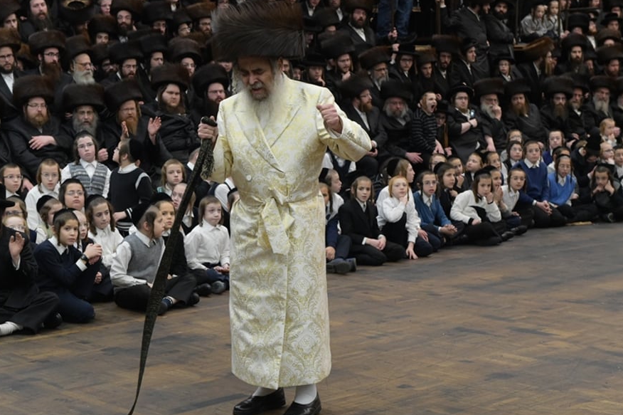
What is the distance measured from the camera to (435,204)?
11.2m

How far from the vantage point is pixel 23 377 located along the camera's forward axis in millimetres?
6325

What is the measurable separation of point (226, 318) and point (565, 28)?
11.8 metres

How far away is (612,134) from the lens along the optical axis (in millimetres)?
14671

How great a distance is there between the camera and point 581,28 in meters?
18.1

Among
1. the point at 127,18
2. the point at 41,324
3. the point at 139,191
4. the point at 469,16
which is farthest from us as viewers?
the point at 469,16

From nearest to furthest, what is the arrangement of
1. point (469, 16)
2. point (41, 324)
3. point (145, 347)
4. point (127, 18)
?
point (145, 347), point (41, 324), point (127, 18), point (469, 16)

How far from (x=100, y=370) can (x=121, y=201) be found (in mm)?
3701

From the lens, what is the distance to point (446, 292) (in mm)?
8755

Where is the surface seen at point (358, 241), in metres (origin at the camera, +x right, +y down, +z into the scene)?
(0.41, 0.30, 10.15)

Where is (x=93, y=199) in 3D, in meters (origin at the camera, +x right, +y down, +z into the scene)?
(-1.70, -0.06, 8.97)

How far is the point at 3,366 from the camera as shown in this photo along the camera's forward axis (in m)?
6.59

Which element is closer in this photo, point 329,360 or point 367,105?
point 329,360

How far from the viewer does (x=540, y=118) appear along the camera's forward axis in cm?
1533

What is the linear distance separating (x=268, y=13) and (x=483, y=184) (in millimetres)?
6473

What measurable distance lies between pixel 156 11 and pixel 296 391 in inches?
333

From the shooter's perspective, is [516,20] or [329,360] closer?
[329,360]

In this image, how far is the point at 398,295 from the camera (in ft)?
28.5

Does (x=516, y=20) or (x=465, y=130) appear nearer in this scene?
(x=465, y=130)

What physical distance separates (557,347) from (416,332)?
3.00 ft

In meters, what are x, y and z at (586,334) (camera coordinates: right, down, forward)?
(1.70, 0.79, 7.22)

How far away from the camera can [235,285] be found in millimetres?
5546

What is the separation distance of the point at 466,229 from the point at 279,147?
19.7 feet
